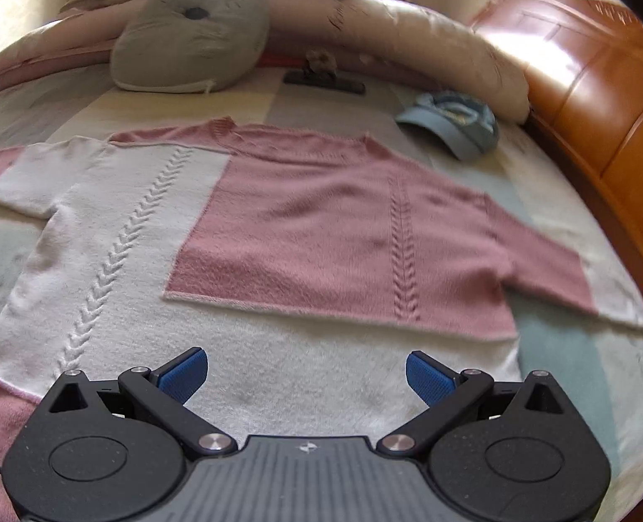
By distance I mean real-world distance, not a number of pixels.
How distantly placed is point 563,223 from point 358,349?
46.6 centimetres

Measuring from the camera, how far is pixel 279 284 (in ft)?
0.699

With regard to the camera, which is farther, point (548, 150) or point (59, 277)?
point (548, 150)

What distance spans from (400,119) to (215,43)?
34.4cm

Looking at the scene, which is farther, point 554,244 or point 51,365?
point 554,244

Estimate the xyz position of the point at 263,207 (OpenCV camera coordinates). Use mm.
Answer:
(-50, -47, 268)

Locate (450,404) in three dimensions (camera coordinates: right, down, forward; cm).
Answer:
(3.4, 3.6, 6.8)

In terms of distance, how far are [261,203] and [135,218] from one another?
0.115m

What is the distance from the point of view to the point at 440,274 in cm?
25.3

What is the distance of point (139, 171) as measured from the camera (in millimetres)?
279

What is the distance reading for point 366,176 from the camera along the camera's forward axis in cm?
33.0

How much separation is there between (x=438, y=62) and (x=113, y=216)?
0.746 m

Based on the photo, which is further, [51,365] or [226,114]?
[226,114]

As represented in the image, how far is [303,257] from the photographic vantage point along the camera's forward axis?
237mm

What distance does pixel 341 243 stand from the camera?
0.256 m

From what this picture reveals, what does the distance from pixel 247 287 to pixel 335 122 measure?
320mm

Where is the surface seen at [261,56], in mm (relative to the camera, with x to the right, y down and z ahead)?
(-127, -464, 582)

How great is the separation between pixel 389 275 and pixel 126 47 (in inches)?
24.35

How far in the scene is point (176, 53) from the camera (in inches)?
16.04

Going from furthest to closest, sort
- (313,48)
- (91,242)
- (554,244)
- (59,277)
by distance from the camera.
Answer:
(313,48)
(554,244)
(91,242)
(59,277)

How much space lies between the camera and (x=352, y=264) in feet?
0.795

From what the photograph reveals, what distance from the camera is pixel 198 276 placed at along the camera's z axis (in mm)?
207

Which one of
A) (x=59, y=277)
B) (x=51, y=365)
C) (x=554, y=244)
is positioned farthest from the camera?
(x=554, y=244)
